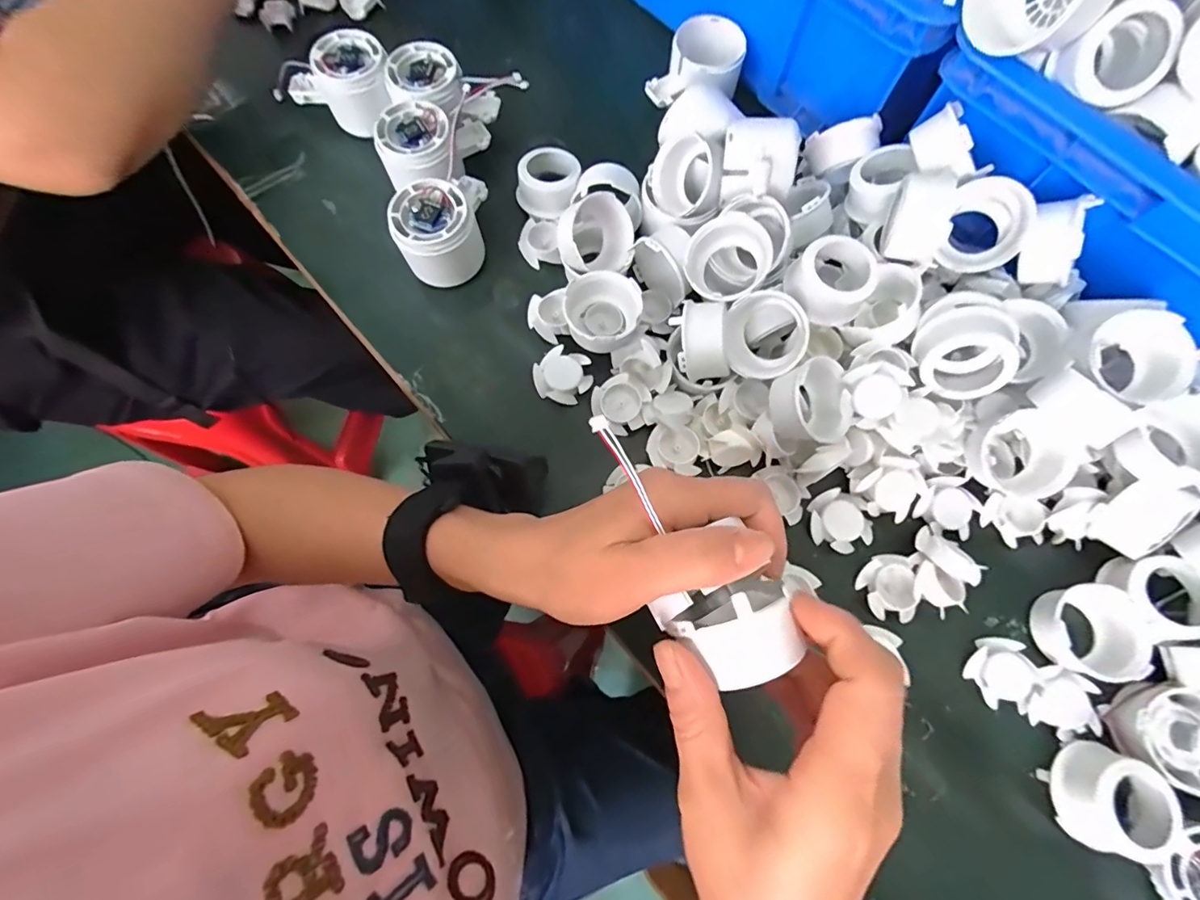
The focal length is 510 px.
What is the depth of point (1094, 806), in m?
0.271
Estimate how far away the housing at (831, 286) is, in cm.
32.5
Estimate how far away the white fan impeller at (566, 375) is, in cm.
36.4
